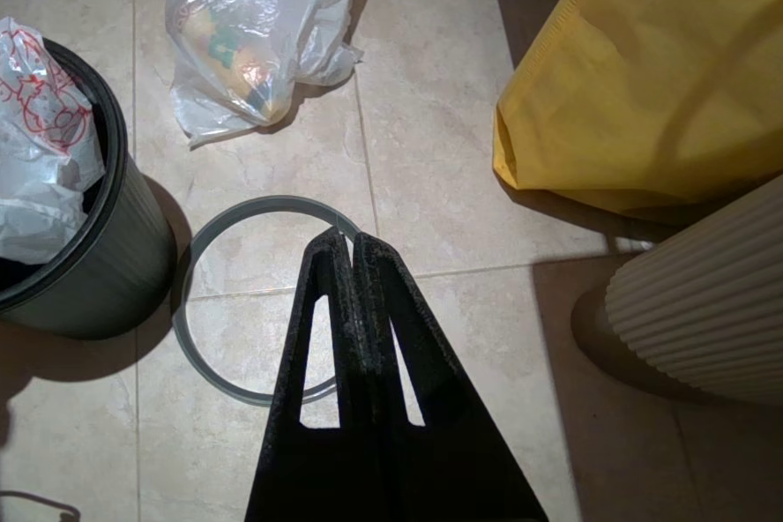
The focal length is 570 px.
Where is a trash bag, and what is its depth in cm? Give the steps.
Location: (257, 4)
Endpoints: (176, 49), (355, 49)
Size in the image = 355 - 176 = 179 px
Physical size ~ 22.6 cm
Distance = focal length * physical size / size in the image = 570 * 22.6 / 179 = 72.0 cm
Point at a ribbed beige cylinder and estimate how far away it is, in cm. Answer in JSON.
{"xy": [735, 307], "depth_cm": 41.1}
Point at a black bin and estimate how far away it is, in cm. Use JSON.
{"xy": [85, 295], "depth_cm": 51.4}
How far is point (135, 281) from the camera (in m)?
0.585
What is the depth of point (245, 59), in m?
0.697
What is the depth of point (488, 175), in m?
0.709
